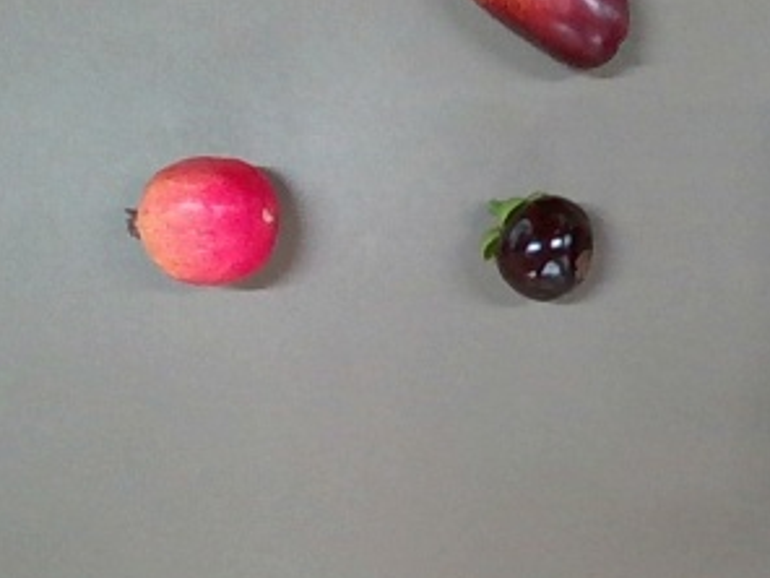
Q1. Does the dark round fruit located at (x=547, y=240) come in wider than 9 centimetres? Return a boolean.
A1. False

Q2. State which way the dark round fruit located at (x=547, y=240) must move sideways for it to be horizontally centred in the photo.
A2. Left.

